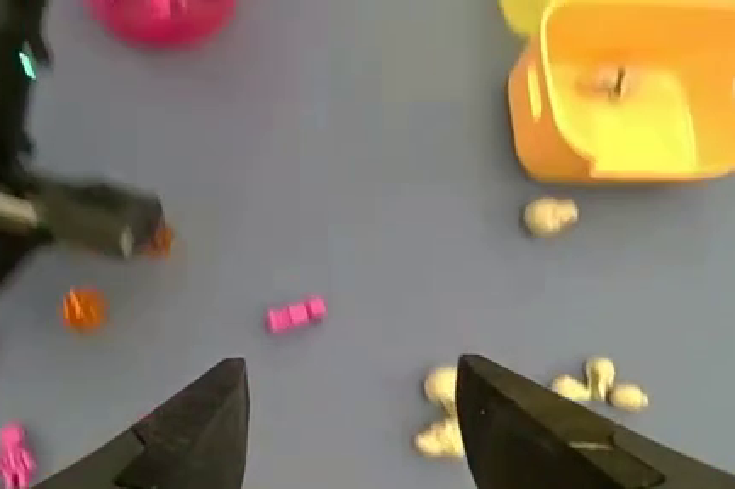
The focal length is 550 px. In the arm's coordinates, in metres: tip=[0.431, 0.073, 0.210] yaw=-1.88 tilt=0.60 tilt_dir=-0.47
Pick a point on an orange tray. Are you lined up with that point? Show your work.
Orange tray: pixel (649, 87)
Where the gripper would land if lowered vertically: (276, 415)
Gap right in the picture ≈ 0.260 m
Gap up in the picture ≈ 0.227 m
Picture right, in the arm's axes = (cos(yaw), sin(yaw)) = (cos(-1.88), sin(-1.88)) = (-0.304, -0.953)
Picture up, in the arm's axes = (-sin(yaw), cos(yaw)) = (0.953, -0.304)
Move = gap right · picture right + gap up · picture up = 0.260 · (-0.304, -0.953) + 0.227 · (0.953, -0.304) = (0.137, -0.317) m
Goal = tip + move = (0.431, 0.073) + (0.137, -0.317) = (0.568, -0.244) m
Length of the move = √(0.137² + (-0.317)²) = 0.345 m
Lined up (within 0.02 m)? 0.345 ≥ 0.02, so no
